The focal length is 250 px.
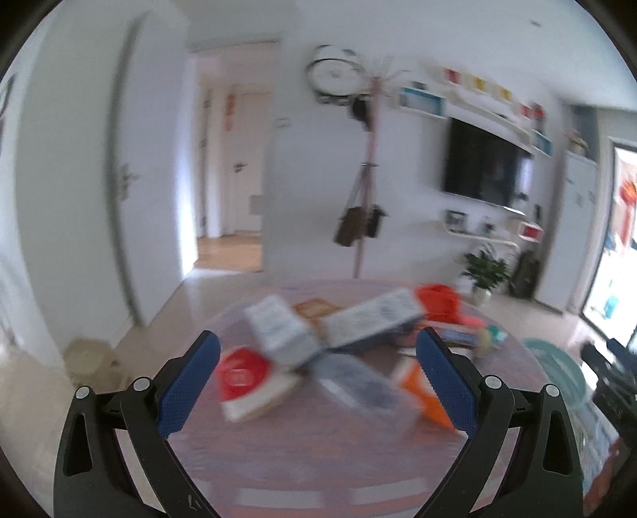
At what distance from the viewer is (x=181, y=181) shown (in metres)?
1.834

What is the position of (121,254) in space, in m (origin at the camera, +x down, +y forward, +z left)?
(-0.056, 1.103, 1.162)

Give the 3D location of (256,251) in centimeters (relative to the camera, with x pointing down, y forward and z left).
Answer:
(-14.5, 275.7, 70.4)

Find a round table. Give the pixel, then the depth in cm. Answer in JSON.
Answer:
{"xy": [319, 458], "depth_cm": 18.1}

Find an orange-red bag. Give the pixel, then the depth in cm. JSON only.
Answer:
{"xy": [438, 301], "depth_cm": 37.5}

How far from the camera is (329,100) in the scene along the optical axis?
147.3 centimetres

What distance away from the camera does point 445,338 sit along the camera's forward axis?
0.269 m

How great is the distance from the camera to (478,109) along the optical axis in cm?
139.6

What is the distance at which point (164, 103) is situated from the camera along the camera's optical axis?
118.1 cm

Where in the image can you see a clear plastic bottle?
(354,383)

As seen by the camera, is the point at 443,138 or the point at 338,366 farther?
the point at 443,138

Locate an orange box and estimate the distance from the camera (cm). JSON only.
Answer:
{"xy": [422, 395], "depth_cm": 21.4}

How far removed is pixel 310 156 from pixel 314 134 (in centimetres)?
16.3

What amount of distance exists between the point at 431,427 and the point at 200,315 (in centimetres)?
164.4

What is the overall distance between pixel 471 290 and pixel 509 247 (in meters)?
0.611

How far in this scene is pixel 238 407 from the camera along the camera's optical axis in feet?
0.700

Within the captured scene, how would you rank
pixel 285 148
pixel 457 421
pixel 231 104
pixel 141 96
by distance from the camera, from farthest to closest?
1. pixel 231 104
2. pixel 285 148
3. pixel 141 96
4. pixel 457 421

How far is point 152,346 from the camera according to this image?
3.814 feet

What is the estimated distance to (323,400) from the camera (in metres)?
0.252

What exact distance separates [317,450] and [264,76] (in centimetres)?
351.9

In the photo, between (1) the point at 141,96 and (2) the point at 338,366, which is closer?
(2) the point at 338,366
